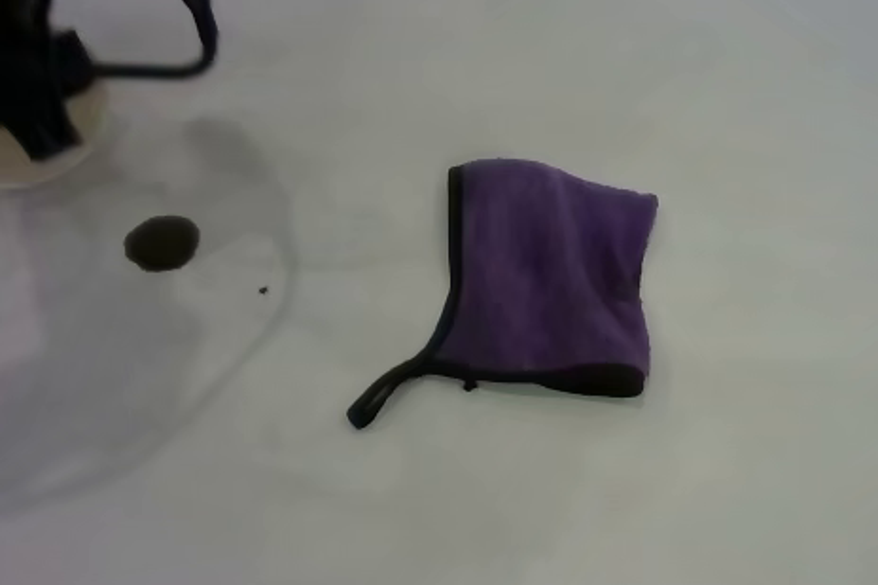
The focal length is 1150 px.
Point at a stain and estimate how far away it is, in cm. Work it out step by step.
Pixel: (161, 241)
Opposite edges: (123, 244), (197, 244)
Size in the image = 197 − 123 = 74 px
True size ≈ 3.6 cm
Depth = focal length × true size ÷ size in the image = 1150 × 3.6 ÷ 74 = 55.9 cm
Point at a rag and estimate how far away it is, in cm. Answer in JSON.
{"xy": [547, 281], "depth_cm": 56.9}
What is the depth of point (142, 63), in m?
0.652
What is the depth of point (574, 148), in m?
0.629
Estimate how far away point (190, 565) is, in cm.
49.6
